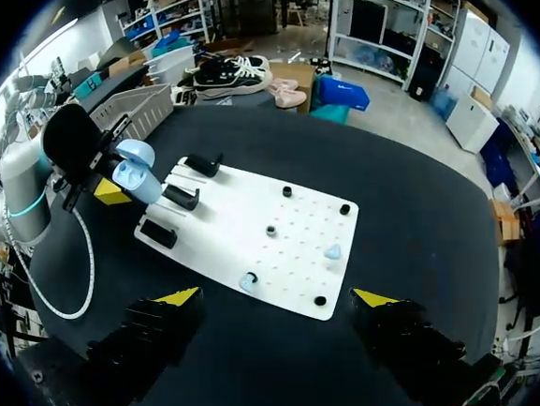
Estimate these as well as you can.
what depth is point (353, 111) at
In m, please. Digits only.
1.645
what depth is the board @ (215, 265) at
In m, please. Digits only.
0.223
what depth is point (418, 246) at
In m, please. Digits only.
0.224
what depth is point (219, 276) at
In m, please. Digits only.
0.216
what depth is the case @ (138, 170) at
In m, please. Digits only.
0.123
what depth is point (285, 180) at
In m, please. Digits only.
0.291
